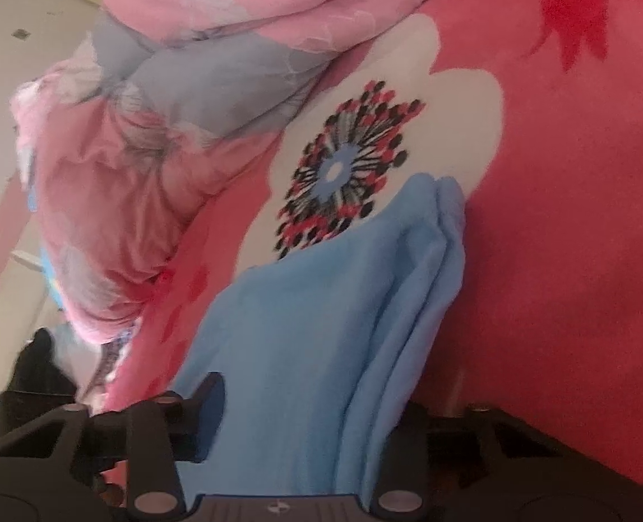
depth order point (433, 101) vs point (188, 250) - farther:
Point (188, 250).
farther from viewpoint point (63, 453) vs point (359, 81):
Point (359, 81).
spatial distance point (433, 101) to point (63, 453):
20 centimetres.
